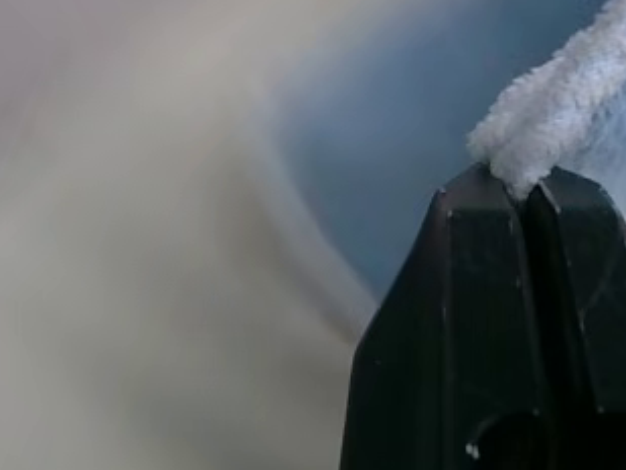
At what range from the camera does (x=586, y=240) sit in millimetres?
71

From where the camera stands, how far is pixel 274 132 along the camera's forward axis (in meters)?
0.240

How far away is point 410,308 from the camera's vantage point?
7.0 cm

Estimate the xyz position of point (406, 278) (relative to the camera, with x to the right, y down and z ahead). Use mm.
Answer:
(9, 4, 74)

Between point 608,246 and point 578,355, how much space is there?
0.042ft

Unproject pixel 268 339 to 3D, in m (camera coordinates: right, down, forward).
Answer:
(-0.011, 0.026, 0.211)

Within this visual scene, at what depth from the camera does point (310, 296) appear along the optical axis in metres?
0.212

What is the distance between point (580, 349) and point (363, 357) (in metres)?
0.018

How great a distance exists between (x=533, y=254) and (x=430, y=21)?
178mm

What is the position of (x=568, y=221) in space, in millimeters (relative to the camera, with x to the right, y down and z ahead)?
(24, -1, 73)

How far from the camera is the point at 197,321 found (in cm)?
22.1

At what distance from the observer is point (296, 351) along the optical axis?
207mm

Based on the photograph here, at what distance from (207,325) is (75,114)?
97 mm

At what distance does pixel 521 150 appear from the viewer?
0.287 feet

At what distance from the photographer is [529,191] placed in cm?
8.5

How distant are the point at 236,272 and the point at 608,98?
0.144m

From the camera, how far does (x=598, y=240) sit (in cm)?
7.1
